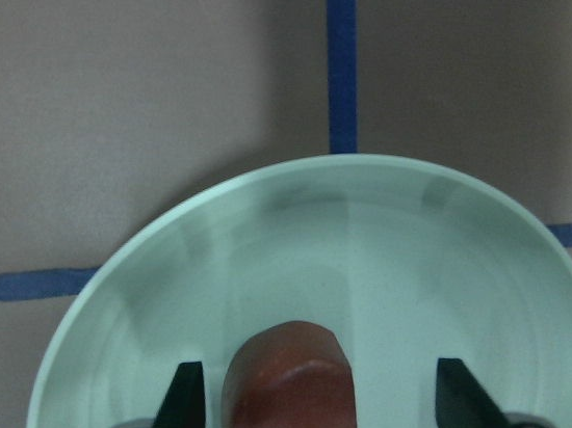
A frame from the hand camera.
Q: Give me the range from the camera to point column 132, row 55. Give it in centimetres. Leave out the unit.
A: 15
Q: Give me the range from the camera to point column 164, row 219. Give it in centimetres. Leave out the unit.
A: 15
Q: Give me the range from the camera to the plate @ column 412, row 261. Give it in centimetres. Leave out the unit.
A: 18
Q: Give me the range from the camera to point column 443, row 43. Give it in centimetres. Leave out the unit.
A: 17
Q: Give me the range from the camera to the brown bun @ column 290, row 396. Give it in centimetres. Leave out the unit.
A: 14
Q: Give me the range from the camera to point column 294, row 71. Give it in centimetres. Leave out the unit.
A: 16
